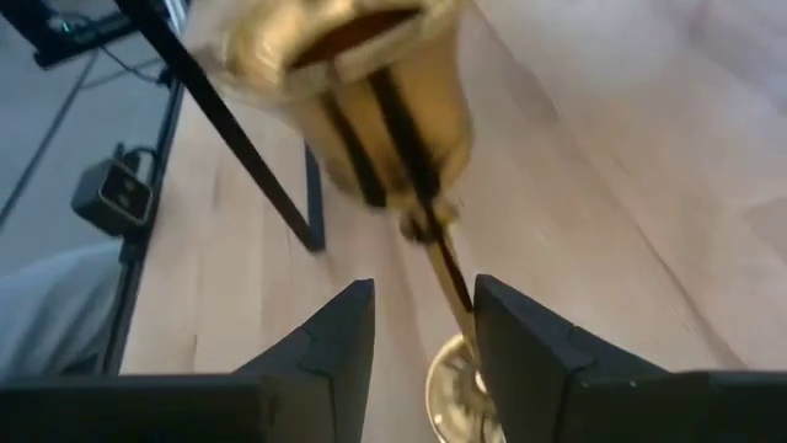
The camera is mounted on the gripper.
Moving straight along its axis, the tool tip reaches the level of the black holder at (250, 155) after 10.3 cm.
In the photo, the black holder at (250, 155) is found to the left of the gripper.
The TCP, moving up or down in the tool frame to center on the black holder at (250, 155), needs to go 1.7 cm up.
